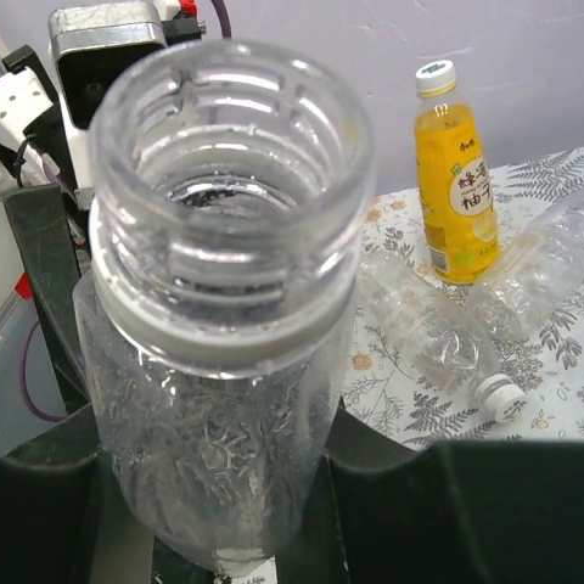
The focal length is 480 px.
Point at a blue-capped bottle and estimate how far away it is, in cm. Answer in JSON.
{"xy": [544, 264], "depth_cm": 43.7}
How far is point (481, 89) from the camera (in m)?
0.591
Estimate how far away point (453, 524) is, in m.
0.032
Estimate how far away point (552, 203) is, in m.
0.522
